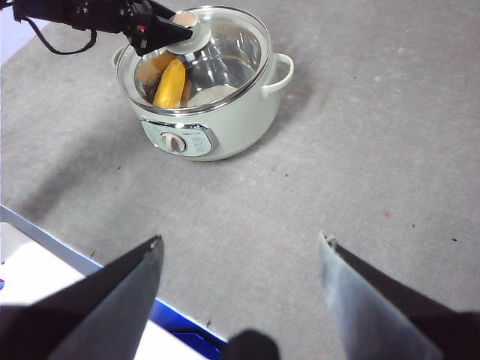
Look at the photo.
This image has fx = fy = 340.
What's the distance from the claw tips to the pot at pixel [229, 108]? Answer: approximately 35.5 centimetres
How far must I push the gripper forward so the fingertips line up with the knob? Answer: approximately 36.9 centimetres
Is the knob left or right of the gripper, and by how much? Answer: left 10.5 centimetres
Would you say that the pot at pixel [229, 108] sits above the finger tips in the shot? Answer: yes
